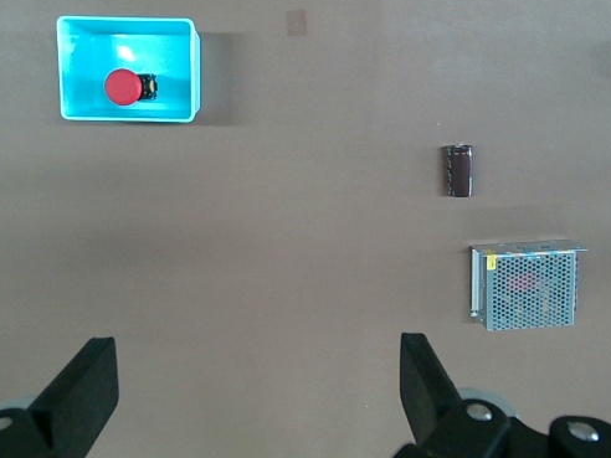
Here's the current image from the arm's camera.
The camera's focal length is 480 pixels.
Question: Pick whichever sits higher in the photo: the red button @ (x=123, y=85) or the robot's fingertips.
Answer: In the photo, the red button @ (x=123, y=85) appears higher than the robot's fingertips.

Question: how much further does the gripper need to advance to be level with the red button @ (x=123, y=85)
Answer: Around 13.8 in to go.

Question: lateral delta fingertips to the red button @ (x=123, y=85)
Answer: Best guess: 6.6 in left.

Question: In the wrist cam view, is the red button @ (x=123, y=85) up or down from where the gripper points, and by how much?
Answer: Just 4.6 in up.

